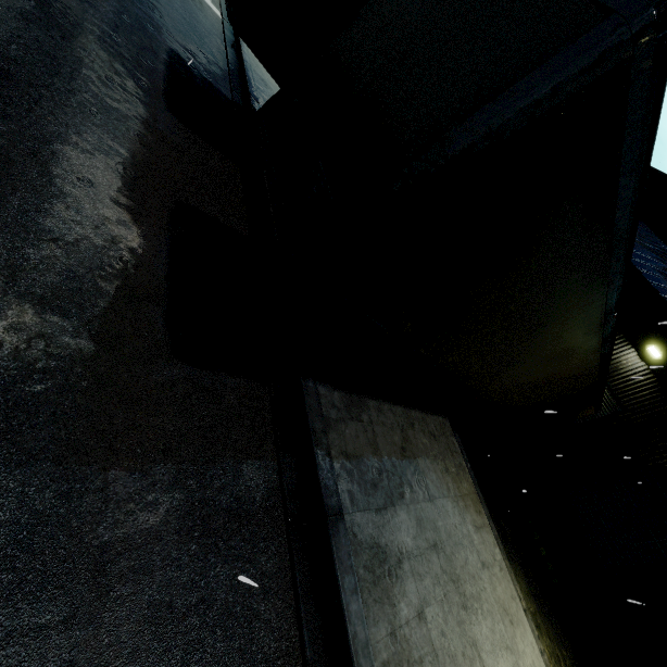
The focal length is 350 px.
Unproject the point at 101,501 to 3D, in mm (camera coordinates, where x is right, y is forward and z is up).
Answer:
(-1811, 2712, -1308)

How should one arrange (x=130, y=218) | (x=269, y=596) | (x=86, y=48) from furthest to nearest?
(x=86, y=48) > (x=130, y=218) > (x=269, y=596)

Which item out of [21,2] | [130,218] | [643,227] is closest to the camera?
[130,218]

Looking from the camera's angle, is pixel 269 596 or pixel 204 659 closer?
pixel 204 659

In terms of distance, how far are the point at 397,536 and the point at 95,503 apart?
388cm

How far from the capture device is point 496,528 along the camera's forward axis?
31.7ft

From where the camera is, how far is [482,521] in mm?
7463

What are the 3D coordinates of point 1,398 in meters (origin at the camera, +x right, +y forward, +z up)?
(-2.44, 2.53, -0.47)

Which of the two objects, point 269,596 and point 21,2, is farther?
point 21,2

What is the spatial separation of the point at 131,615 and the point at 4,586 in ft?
2.77

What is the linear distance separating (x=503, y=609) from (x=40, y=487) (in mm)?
7456

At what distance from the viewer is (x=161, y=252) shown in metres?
4.41

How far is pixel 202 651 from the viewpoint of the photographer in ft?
9.09

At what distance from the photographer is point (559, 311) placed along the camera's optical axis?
4982 millimetres

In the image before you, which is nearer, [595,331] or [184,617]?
[184,617]

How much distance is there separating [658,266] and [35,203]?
589 inches

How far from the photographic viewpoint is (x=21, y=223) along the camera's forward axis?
3227mm

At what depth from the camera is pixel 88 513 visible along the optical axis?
2.61 meters

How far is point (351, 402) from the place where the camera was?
5707 mm

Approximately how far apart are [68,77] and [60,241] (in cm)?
294

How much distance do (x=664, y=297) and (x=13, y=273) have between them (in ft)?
41.5

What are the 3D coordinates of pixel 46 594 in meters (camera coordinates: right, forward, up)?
(-1.86, 2.25, -1.69)

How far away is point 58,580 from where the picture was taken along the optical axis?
7.63 feet
